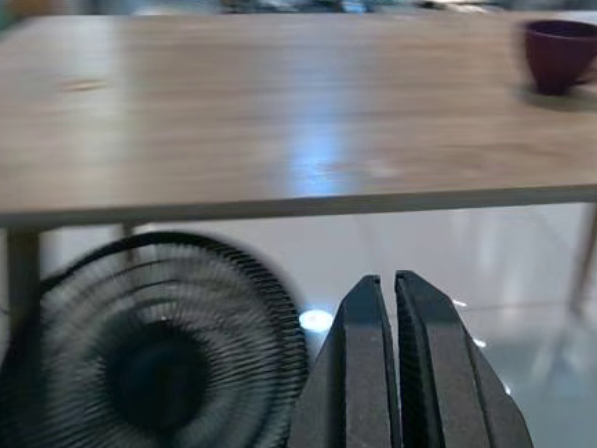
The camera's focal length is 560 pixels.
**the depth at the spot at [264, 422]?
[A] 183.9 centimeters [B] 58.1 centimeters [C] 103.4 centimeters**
B

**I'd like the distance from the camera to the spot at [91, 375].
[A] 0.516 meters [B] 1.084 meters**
A

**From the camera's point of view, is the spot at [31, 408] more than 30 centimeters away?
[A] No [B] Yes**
B

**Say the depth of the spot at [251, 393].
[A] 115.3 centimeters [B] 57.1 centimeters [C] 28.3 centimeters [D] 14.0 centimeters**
B

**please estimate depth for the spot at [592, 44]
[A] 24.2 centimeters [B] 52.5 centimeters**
B

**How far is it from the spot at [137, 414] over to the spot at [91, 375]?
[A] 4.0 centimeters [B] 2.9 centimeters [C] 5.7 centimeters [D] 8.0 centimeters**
C

